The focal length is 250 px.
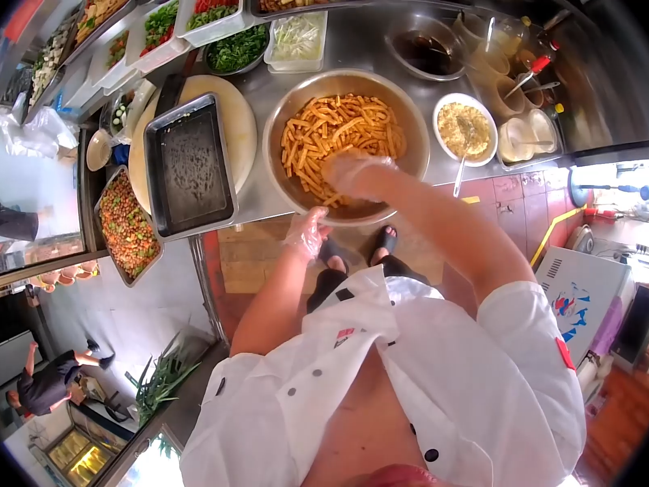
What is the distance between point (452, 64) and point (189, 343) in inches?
83.10

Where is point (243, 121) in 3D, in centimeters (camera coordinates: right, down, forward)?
(-22.1, -33.3, 59.7)

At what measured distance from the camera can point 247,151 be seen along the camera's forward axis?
0.62 m

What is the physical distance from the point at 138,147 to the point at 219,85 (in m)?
0.35

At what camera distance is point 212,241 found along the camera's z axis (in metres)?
1.58

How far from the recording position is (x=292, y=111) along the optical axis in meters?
0.60

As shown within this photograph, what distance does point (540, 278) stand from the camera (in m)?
1.42

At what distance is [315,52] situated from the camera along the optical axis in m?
0.56

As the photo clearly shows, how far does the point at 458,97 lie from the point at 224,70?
71.3cm

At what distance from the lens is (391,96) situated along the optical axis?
0.57m

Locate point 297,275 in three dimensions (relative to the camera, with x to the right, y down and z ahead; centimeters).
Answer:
(-5.6, 6.8, 52.0)

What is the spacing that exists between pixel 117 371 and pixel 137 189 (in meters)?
2.65

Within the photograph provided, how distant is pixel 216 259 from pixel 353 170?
4.787 ft

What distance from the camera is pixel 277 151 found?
0.60m

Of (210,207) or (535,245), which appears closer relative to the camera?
(210,207)

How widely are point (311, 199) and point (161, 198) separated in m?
0.46

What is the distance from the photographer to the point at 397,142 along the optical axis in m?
0.60

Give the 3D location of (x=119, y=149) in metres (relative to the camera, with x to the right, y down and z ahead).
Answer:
(-0.745, -0.330, 0.623)

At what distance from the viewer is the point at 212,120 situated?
59.0 centimetres
